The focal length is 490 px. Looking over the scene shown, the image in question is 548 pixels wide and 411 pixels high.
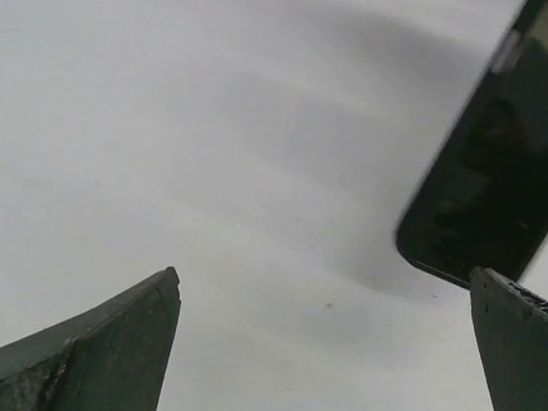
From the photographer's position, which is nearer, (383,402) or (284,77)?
(383,402)

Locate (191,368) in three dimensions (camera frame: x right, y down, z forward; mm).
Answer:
(-58, 117, 357)

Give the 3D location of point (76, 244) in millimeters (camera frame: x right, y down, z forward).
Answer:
(-155, 31, 405)

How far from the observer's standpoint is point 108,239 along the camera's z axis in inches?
15.85

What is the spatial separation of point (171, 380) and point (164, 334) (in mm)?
239

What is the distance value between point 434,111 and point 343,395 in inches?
9.43

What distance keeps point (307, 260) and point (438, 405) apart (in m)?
0.139

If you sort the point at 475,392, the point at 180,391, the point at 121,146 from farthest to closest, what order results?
the point at 121,146 > the point at 180,391 > the point at 475,392

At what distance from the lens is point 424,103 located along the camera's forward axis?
408mm

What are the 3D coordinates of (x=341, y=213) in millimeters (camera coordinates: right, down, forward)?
(53, 6, 383)

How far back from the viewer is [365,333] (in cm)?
34.8

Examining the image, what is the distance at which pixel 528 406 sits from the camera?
9.9 cm

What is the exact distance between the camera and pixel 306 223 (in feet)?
1.261

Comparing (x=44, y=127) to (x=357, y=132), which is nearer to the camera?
(x=357, y=132)

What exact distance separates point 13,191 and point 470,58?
1.326ft

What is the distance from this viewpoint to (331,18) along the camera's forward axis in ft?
1.487

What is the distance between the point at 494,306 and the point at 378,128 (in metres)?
0.301

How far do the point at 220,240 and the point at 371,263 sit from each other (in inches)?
4.65

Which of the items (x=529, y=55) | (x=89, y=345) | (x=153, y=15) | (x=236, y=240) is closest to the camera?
(x=89, y=345)

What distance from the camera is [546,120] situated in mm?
211

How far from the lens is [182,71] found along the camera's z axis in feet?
1.480

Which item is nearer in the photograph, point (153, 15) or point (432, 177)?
point (432, 177)

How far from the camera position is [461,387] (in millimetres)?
324
